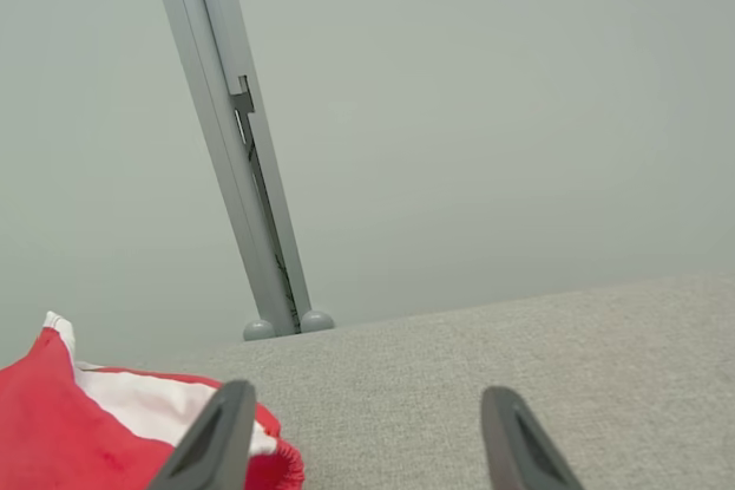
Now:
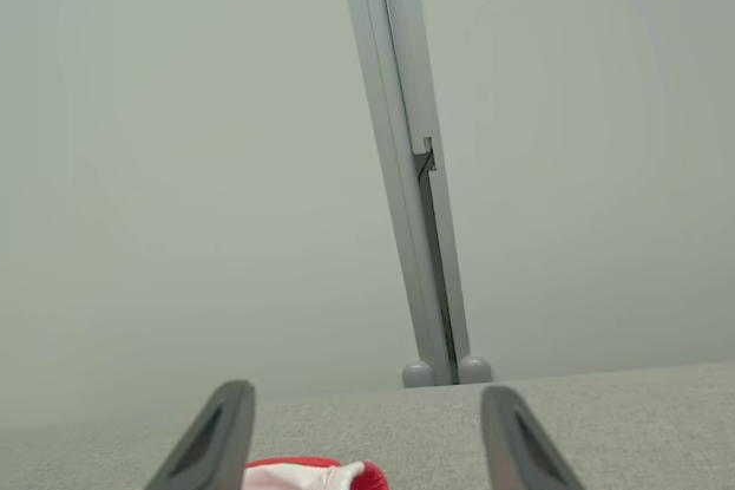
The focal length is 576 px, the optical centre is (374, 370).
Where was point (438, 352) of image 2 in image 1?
[278, 309]
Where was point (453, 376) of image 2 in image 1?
[296, 330]
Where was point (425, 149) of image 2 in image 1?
[241, 88]
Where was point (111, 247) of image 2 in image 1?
out of view
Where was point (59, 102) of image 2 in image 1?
out of view
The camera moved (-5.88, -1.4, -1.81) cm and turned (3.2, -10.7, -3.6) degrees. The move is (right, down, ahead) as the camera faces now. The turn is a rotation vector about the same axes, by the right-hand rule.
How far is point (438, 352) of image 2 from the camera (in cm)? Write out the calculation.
In image 1: (278, 309)
Lens distortion: small
With the camera's turn undone = (278, 309) rotated by (-3.2, 10.7, 3.6) degrees = (390, 340)
Parallax in x = 390 - 438 = -48 px
Pixels from centre = 390 - 374 = 16 px
Depth = (focal length * move right - pixels from centre * move ahead) / parallax = (576 * (-5.88) - 16 * (-1.81)) / (-48) = (-3386.88 - (-28.96)) / (-48) = -3357.92 / (-48) = 70.0 cm
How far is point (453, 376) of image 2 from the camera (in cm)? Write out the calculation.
In image 1: (296, 330)
Lens distortion: small
With the camera's turn undone = (296, 330) rotated by (-3.2, 10.7, 3.6) degrees = (406, 361)
Parallax in x = 406 - 453 = -47 px
Pixels from centre = 406 - 374 = 32 px
Depth = (focal length * move right - pixels from centre * move ahead) / parallax = (576 * (-5.88) - 32 * (-1.81)) / (-47) = (-3386.88 - (-57.92)) / (-47) = -3328.96 / (-47) = 70.8 cm
